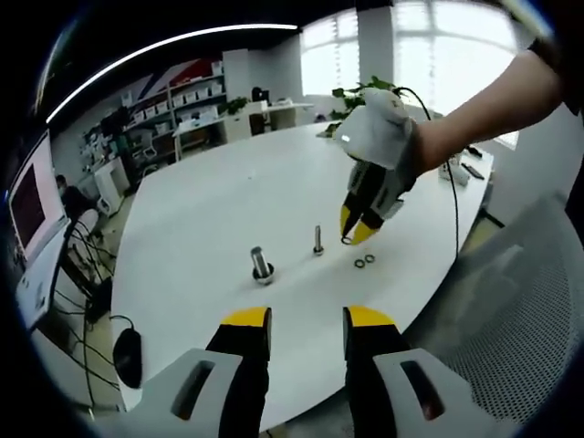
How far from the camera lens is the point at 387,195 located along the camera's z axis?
0.21 meters

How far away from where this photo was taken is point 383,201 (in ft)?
0.71

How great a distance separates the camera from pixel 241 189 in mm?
549

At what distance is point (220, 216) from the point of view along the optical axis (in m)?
0.45

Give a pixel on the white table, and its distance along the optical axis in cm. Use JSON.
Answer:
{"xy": [210, 201], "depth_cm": 51.0}

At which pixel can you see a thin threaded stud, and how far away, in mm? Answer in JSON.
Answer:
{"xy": [318, 239], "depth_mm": 324}

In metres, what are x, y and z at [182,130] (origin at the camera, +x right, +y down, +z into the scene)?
(-1.758, -1.323, 2.146)

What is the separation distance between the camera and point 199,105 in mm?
3524

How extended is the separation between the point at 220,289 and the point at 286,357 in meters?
0.16

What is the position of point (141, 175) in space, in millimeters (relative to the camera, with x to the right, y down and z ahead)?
(-3400, -982, 2865)

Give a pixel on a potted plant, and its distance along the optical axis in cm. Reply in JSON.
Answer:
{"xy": [351, 102], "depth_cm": 85.8}

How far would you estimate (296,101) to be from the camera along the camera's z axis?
12.346 feet

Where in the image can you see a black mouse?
[128,356]

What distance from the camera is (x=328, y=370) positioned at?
0.19m

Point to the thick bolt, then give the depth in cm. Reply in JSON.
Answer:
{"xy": [262, 264], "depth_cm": 27.7}

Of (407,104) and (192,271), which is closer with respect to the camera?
(192,271)

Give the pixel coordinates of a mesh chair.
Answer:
[511,301]

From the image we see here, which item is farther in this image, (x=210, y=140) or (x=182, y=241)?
(x=210, y=140)

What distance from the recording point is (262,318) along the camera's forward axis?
0.297 ft

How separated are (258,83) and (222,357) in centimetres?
532.7

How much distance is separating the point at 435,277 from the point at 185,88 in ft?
17.55

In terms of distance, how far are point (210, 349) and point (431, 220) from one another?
0.49m

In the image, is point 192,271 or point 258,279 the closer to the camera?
point 258,279
